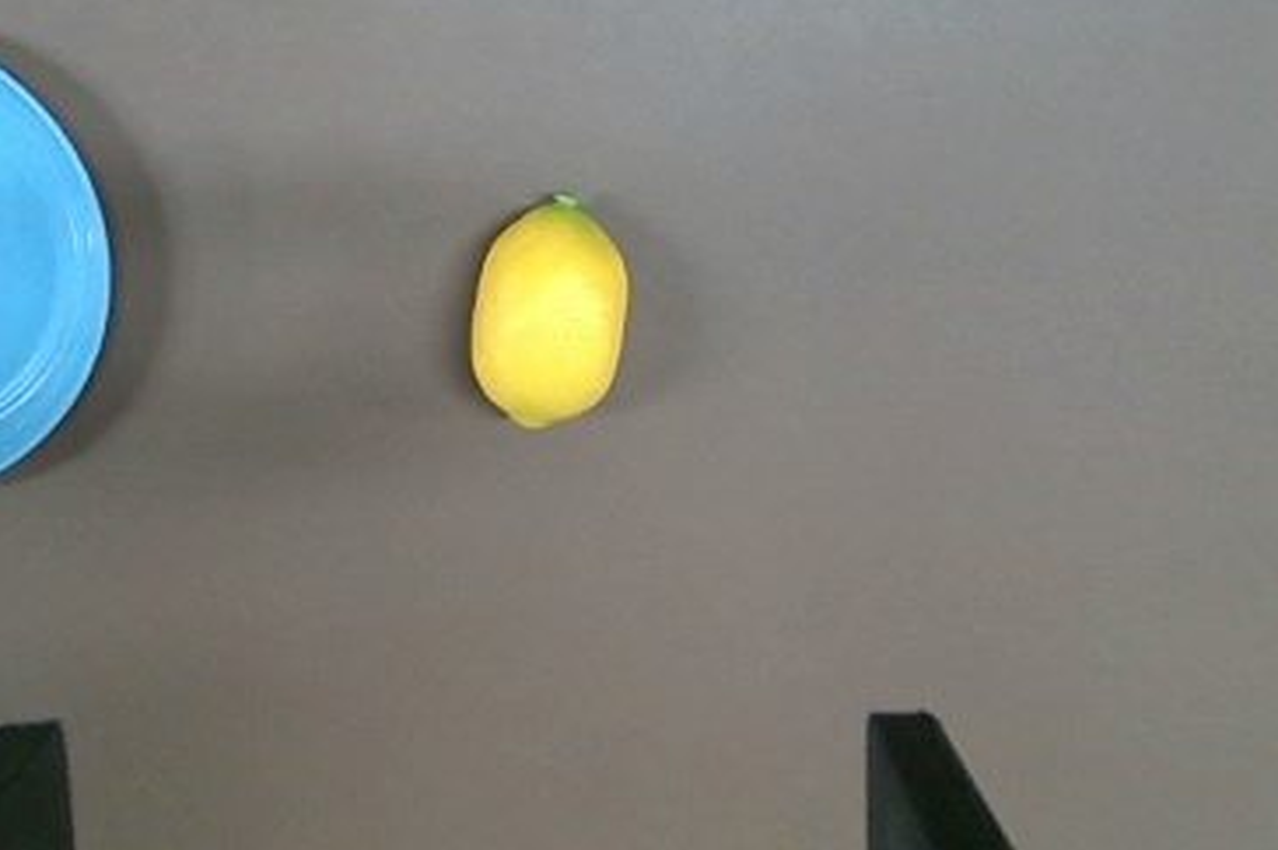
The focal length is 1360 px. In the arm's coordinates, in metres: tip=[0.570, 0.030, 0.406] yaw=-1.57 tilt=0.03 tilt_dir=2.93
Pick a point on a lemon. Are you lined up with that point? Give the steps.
Lemon: at (558, 288)
Where the gripper would land: (529, 266)
Offset right in the picture ≈ 0.011 m
Offset up in the picture ≈ -0.008 m
Picture right, in the arm's axes = (cos(yaw), sin(yaw)) = (cos(-1.57), sin(-1.57)) = (0.001, -1.000)
Picture up, in the arm's axes = (-sin(yaw), cos(yaw)) = (1.000, 0.001)
Move = offset right × picture right + offset up × picture up = 0.011 × (0.001, -1.000) + (-0.008) × (1.000, 0.001) = (-0.008, -0.011) m
New position = tip + move = (0.570, 0.030) + (-0.008, -0.011) = (0.562, 0.019) m
Distance to move = √((-0.008)² + (-0.011)²) = 0.014 m
Lined up (within 0.02 m)? 0.014 < 0.02, so yes
